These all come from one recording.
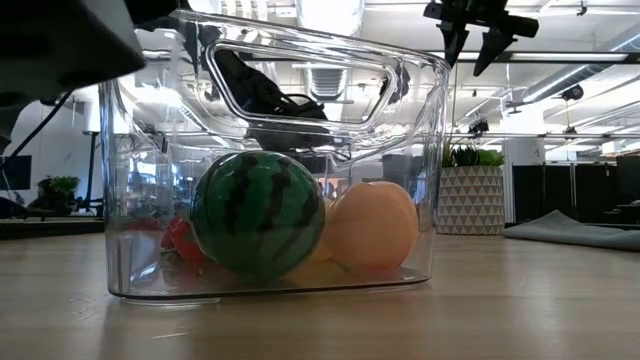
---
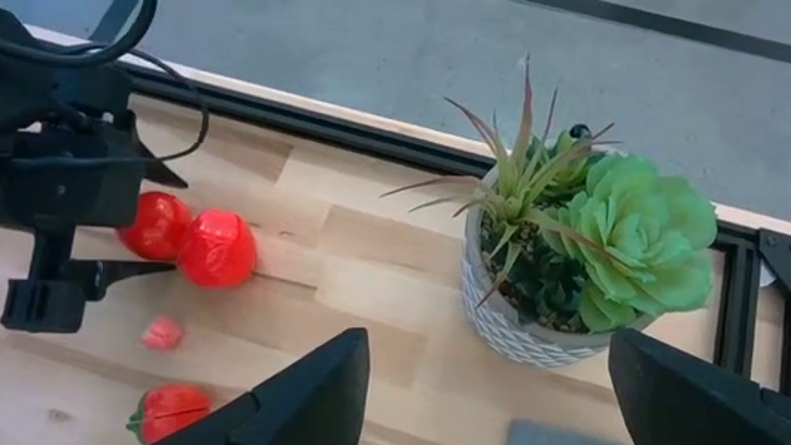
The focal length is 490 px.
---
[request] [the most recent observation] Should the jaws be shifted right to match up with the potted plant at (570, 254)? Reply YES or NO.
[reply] YES.
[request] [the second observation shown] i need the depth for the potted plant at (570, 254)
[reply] 24.8 centimeters.
